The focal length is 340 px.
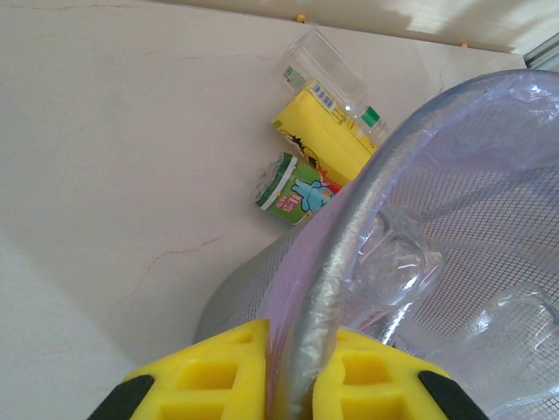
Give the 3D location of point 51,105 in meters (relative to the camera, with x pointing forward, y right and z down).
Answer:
(0.321, -0.216, -0.098)

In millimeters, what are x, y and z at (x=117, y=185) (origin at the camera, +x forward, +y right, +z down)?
(324, -154, -22)

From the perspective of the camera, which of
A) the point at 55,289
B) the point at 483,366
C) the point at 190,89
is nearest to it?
the point at 483,366

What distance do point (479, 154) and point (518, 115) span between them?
33mm

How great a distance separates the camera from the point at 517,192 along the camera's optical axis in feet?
0.632

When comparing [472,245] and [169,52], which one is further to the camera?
[169,52]

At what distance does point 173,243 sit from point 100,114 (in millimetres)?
147

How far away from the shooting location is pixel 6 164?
0.295 meters

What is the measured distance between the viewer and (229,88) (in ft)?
1.306

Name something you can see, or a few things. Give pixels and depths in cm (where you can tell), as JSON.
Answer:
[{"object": "clear bottle", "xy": [327, 70]}, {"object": "green-labelled bottle", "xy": [293, 188], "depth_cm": 32.6}, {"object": "yellow bottle", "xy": [325, 140], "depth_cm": 35.1}]

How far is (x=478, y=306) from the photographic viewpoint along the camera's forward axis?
225 mm

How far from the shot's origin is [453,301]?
8.77 inches

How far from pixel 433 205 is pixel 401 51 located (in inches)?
16.64

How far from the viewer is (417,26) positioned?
552mm

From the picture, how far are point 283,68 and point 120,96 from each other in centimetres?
18.3

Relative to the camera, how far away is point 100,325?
11.39 inches

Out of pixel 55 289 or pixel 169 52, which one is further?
pixel 169 52

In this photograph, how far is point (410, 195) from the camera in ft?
0.631
